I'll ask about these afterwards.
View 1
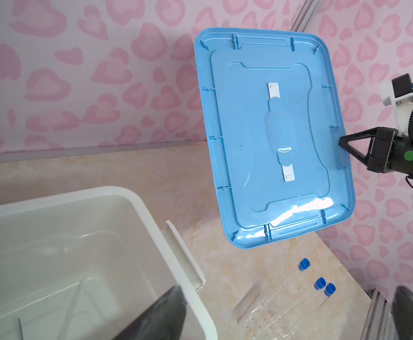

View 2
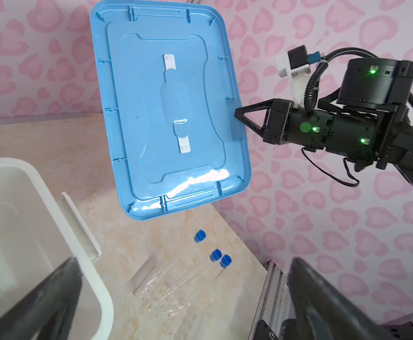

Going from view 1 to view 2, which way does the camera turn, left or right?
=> Right.
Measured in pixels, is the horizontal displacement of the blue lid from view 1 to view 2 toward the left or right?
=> Left.
